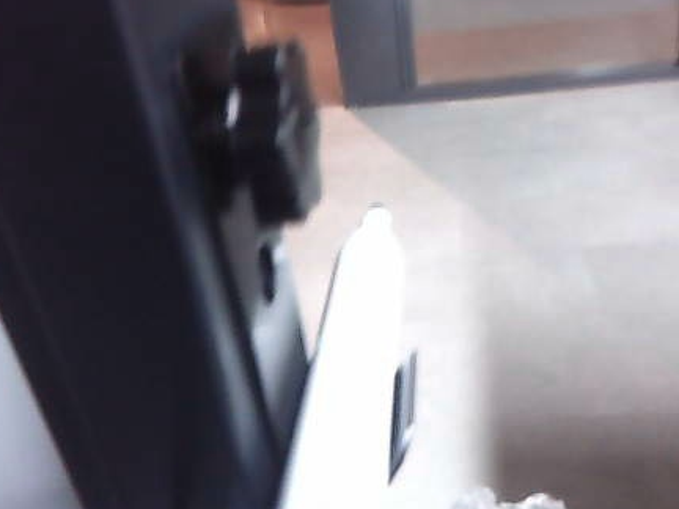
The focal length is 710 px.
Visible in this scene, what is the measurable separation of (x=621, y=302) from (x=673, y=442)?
0.411 metres

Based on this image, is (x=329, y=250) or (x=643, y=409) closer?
(x=643, y=409)

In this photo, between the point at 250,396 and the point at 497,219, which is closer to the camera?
the point at 250,396

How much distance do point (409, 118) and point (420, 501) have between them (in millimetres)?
1751

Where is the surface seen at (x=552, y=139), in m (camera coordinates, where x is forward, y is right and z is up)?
(2.380, 0.720, 0.391)

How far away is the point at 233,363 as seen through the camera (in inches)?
3.73

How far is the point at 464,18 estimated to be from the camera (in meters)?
2.577

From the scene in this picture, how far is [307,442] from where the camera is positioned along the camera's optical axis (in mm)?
104

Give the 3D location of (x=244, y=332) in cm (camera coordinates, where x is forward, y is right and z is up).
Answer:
(9.7, -1.3, -1.0)

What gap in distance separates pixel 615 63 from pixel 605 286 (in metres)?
1.286

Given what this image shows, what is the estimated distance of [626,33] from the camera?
2545 millimetres

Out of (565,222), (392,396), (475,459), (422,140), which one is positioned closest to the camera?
(392,396)

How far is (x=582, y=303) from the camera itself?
161.3cm

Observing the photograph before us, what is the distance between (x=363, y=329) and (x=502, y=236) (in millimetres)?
1832

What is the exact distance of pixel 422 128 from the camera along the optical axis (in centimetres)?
261.5

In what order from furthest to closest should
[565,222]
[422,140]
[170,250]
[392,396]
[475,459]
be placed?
[422,140] > [565,222] > [475,459] > [392,396] > [170,250]

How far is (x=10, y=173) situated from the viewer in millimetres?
83

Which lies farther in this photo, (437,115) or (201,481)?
(437,115)

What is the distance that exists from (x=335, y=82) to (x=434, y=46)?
40.8cm

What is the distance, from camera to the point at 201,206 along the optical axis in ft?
0.283

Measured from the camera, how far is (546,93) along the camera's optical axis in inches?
108.86

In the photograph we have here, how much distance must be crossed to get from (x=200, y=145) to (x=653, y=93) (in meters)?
2.860

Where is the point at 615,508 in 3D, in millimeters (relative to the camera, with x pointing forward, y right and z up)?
(1184, 467, -430)
